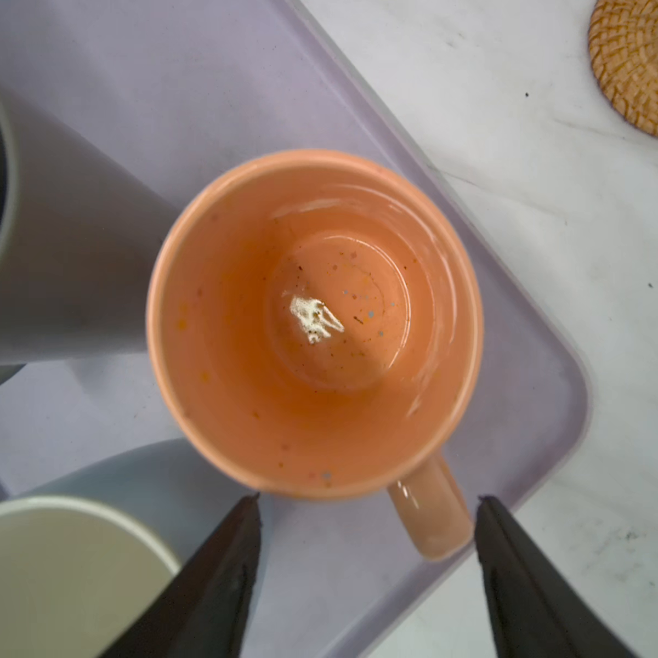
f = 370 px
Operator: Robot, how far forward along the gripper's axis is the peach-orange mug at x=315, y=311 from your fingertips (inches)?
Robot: around 3.6in
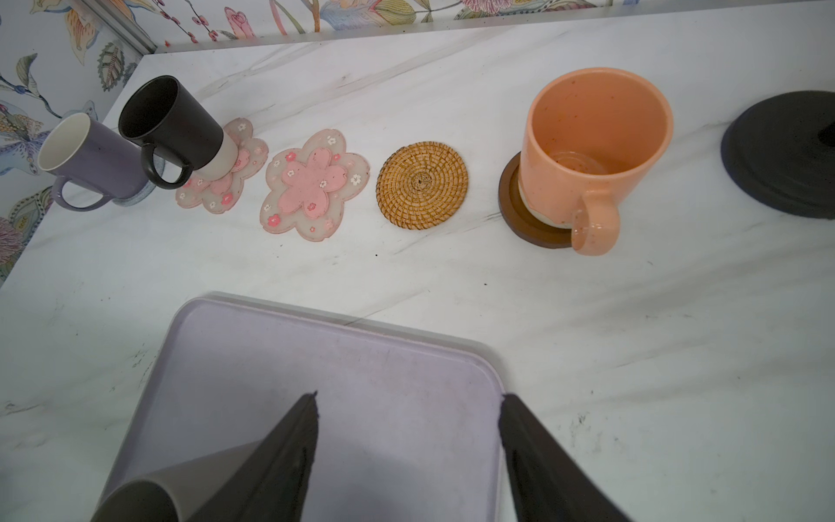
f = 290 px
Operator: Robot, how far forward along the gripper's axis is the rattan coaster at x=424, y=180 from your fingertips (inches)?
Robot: around 10.7in
